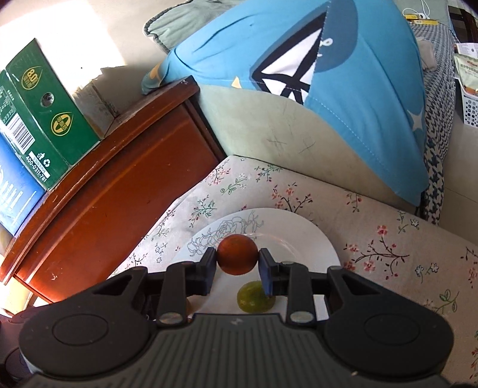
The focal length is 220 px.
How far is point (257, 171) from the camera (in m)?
0.310
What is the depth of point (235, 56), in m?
0.201
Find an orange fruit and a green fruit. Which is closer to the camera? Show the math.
Orange fruit: at (238, 253), depth ~ 13.3 cm
Green fruit: at (253, 300), depth ~ 16.7 cm
Comparison: 13.3 < 16.7
Closer to the camera: orange fruit
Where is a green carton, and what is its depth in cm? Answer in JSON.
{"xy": [57, 112], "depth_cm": 20.1}
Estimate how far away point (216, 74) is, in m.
0.241
